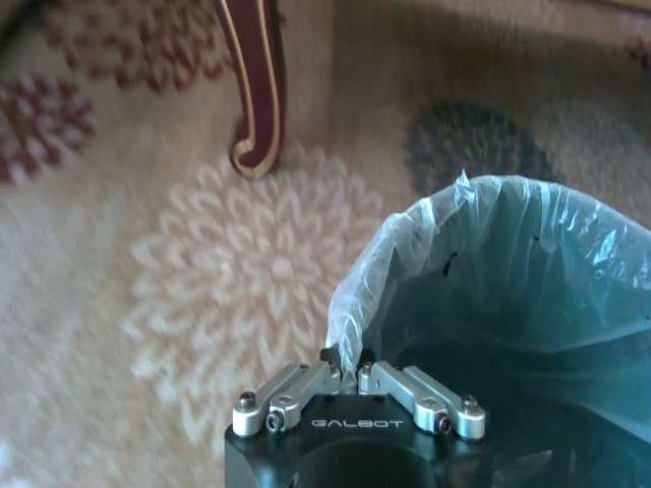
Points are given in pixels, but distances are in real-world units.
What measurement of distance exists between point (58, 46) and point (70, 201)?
0.377m

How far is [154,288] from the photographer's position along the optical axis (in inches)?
20.47

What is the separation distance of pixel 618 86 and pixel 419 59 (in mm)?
623

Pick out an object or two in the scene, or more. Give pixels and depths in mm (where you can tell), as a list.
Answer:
- trash bin (488, 284)
- table leg (255, 93): 540 mm

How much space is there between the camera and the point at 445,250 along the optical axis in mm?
234

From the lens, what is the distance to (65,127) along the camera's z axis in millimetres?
648

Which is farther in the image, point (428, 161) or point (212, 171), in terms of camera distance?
point (428, 161)

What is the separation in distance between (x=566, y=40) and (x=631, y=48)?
23.3 cm

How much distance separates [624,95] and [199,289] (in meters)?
1.218

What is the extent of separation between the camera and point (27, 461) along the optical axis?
1.310 ft

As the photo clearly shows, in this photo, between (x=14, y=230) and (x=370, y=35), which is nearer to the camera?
(x=14, y=230)

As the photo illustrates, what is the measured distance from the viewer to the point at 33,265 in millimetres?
511

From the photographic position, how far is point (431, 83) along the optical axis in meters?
0.870

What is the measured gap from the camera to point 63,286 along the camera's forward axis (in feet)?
1.648

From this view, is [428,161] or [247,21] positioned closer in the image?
[247,21]

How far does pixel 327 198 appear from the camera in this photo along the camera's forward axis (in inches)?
25.42

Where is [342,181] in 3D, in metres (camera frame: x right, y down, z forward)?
(0.025, -0.097, 0.671)

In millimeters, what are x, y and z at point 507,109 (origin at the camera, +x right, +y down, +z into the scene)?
(462, -266, 860)
